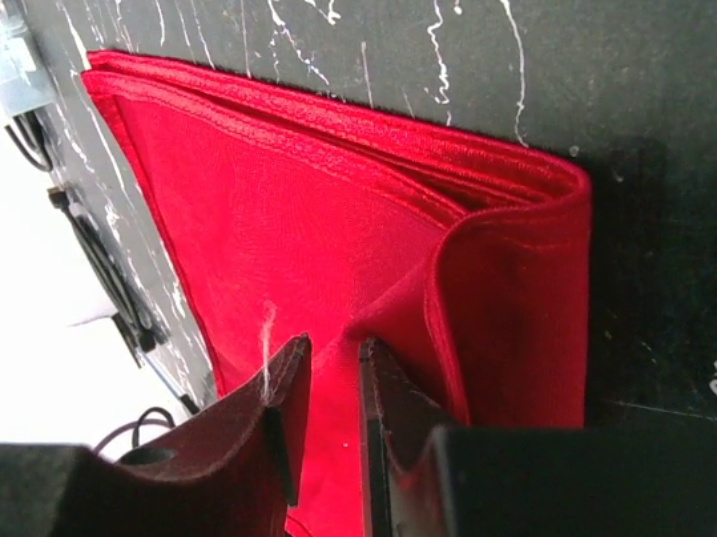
the surface at [447, 56] → the surface at [49, 396] length - 0.759 m
camera depth of the surface at [447, 56] - 0.091 m
the surface at [49, 396] depth from viewpoint - 0.709 m
the surface at [52, 44]/the surface at [414, 227] closer to camera - The surface at [414, 227]
the surface at [571, 395]/the surface at [125, 174] farther from lens - The surface at [125, 174]
sensor-to-surface at [448, 52] distance - 0.090 m
